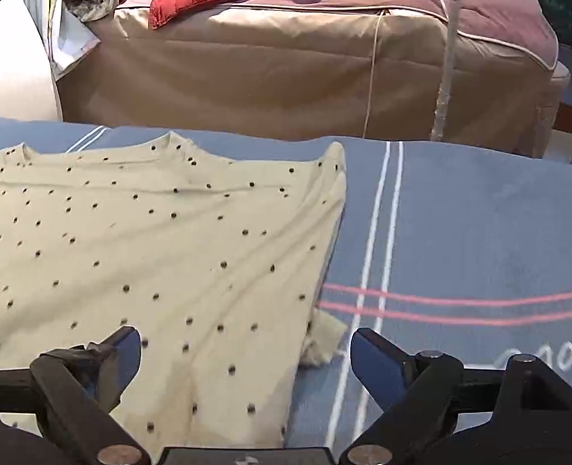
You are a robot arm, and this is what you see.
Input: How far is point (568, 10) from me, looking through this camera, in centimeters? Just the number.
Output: 247.9
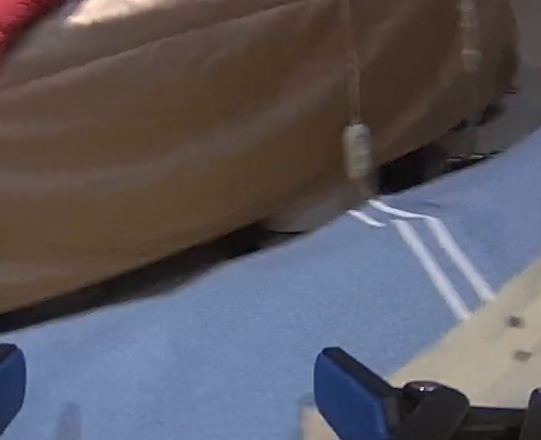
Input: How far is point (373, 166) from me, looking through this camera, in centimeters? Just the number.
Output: 95.1
